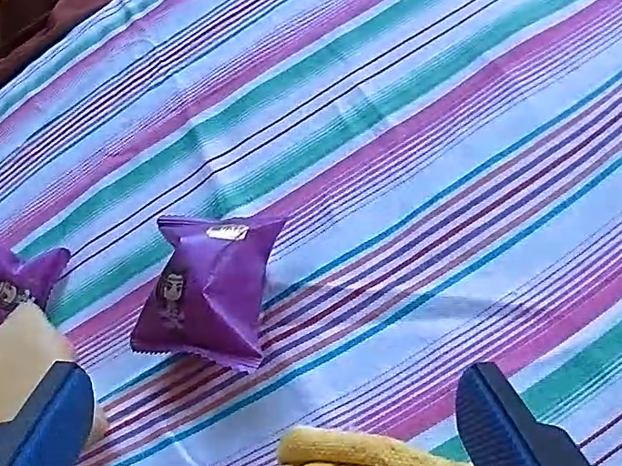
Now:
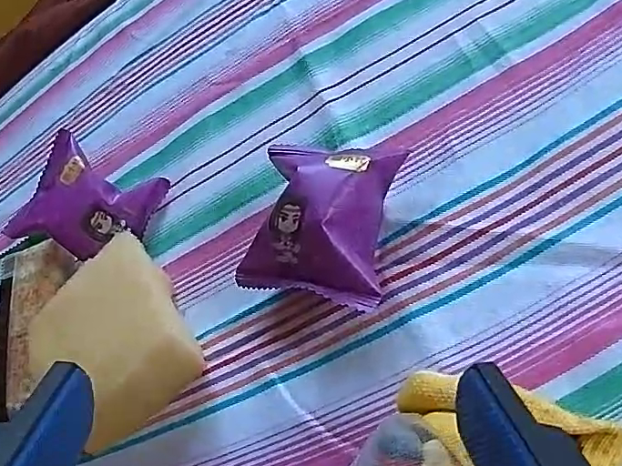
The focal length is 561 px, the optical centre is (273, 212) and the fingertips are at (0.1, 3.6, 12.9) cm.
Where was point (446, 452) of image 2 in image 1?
out of view
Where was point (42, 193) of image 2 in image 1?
out of view
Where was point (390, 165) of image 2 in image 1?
[267, 232]
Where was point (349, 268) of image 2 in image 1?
[231, 332]
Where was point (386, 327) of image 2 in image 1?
[271, 385]
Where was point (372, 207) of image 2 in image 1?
[251, 274]
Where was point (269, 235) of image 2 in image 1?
[156, 303]
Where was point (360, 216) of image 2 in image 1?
[240, 283]
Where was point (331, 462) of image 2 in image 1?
out of view
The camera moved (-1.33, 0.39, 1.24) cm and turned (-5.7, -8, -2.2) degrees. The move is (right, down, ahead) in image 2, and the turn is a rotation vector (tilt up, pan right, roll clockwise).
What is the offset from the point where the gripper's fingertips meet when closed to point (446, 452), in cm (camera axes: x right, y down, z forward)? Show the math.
Same point in image 1: out of view, so can't triangulate
Estimated depth ≈ 11.5 cm
Right of the camera ≈ 3.9 cm
Down from the camera ≈ 5.5 cm
Offset = (right, down, depth) − fingertips = (3.9, 5.5, 11.5) − (0.1, 3.6, 12.9) = (3.8, 1.9, -1.4) cm
Between the fingers? maybe
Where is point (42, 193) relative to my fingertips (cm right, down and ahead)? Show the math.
Same point in image 1: out of view, so can't triangulate
Estimated depth ≈ 24.6 cm
Right of the camera ≈ -10.8 cm
Down from the camera ≈ -0.9 cm
Offset = (right, down, depth) − fingertips = (-10.8, -0.9, 24.6) − (0.1, 3.6, 12.9) = (-10.9, -4.5, 11.7) cm
Between the fingers? no
